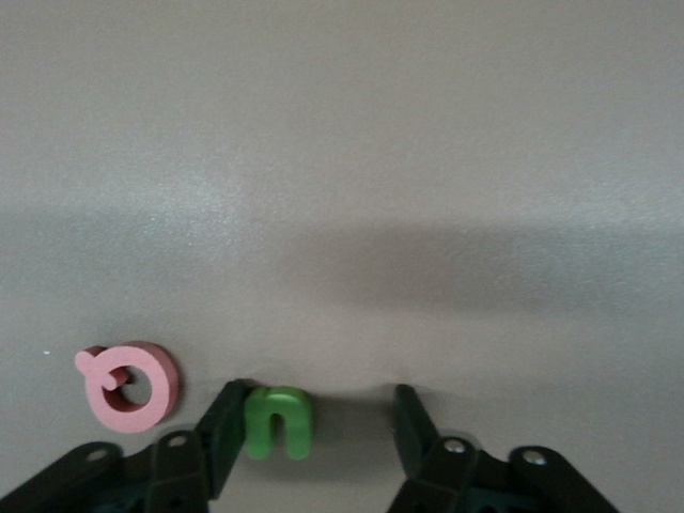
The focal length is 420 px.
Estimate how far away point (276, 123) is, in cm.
14.9
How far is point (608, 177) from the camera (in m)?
0.14
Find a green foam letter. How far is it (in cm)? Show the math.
Location: (283, 401)
Opposite edges: (245, 423), (311, 423)
Apparent size = 311 - 245 = 66 px
Physical size ≈ 2.4 cm
Distance = focal length · physical size / apparent size = 420 · 2.4 / 66 = 15.3 cm
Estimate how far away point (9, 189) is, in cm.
15.7
